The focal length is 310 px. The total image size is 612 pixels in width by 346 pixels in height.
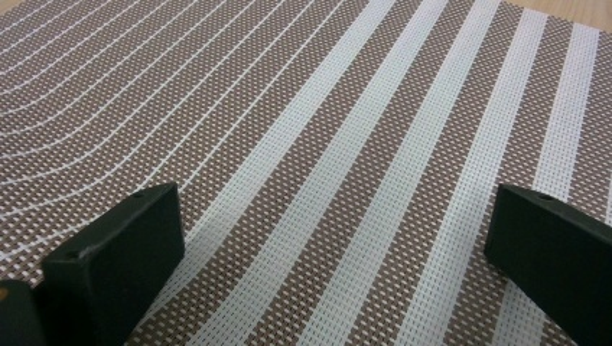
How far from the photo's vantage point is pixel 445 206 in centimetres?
10.6

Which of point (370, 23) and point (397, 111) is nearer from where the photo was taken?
point (397, 111)

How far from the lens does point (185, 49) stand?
14.4 cm

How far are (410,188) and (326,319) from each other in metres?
0.053

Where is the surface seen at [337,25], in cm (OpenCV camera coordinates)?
(1.5, -7.2, 15.1)

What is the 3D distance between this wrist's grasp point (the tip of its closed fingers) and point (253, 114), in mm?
45

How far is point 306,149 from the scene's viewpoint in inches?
4.61

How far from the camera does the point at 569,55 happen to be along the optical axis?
0.457ft

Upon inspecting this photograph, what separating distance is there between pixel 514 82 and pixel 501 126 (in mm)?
26

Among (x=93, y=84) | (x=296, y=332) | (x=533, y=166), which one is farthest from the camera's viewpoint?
(x=93, y=84)

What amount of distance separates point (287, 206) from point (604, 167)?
0.114 m

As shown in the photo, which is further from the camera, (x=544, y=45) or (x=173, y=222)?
(x=544, y=45)

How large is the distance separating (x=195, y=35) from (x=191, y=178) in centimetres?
7.8

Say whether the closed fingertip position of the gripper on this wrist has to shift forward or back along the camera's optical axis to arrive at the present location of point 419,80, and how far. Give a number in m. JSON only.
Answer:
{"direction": "forward", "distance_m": 0.020}

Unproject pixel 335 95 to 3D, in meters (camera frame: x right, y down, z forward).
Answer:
(0.012, -0.032, 0.129)

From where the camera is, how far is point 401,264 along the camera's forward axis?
0.301 ft

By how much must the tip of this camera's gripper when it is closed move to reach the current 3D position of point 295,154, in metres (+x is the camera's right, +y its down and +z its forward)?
(-0.014, -0.014, 0.003)

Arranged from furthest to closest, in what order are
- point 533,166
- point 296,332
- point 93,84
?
point 93,84, point 533,166, point 296,332

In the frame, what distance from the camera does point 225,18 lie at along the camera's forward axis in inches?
6.08

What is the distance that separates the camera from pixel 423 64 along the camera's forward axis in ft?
0.452

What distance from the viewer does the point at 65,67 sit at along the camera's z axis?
5.52 inches

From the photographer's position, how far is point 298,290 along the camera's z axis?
8.4cm

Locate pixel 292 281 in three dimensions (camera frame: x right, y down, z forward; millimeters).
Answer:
(-4, 30, 86)

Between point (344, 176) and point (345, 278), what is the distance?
3.6 centimetres

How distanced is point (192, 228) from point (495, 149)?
112 mm

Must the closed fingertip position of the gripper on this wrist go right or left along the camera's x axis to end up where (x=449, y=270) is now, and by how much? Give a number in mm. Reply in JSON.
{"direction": "right", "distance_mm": 32}

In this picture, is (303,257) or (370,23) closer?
(303,257)
